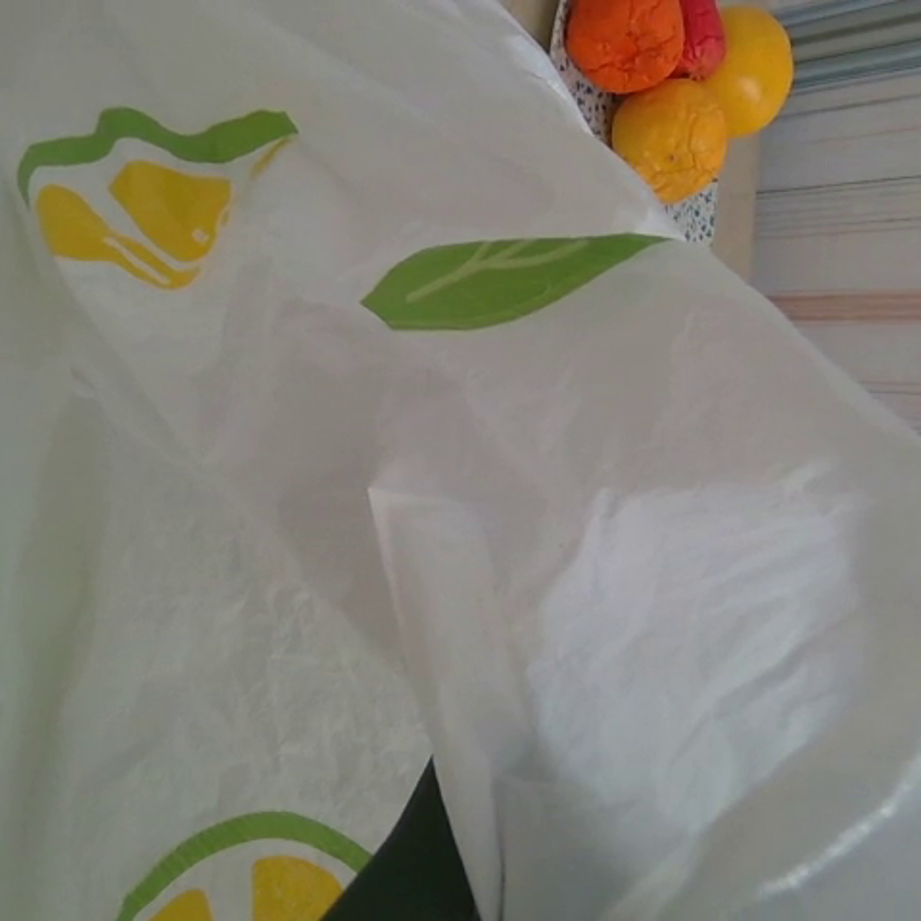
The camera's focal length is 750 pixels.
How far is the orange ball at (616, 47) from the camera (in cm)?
39.4
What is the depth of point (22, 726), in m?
0.187
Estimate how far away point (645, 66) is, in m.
0.394
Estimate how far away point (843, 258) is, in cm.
72.6
